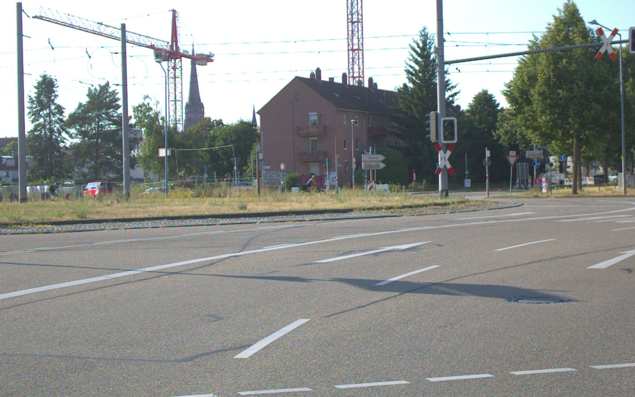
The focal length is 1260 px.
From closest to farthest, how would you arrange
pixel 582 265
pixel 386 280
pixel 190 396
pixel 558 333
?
pixel 190 396
pixel 558 333
pixel 386 280
pixel 582 265

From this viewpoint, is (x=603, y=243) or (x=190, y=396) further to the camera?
(x=603, y=243)

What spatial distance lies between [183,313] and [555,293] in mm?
4619

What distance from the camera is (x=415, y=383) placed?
30.1 feet

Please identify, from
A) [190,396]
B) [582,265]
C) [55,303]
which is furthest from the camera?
[582,265]

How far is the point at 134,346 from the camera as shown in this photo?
35.8ft

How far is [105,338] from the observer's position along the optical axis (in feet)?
37.5

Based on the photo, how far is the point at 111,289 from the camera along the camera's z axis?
16.2 meters

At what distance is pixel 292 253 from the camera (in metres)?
21.9

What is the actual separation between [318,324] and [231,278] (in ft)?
17.7

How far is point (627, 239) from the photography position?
79.2 feet

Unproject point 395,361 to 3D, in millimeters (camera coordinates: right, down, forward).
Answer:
(617, 1276, 9944)

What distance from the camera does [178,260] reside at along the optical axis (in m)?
20.4

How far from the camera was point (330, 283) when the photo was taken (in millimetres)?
16606

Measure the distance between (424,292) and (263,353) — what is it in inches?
209

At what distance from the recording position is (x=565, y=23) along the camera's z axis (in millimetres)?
79540

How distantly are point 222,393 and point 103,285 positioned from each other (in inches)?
330

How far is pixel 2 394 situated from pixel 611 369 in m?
4.51

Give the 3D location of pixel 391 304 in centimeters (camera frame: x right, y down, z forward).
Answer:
(83, 118, 1423)

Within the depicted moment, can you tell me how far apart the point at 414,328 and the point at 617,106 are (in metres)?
68.3

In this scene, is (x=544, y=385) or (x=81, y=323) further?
(x=81, y=323)

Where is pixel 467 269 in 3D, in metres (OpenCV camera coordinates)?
(2.22, 1.04, 18.68)
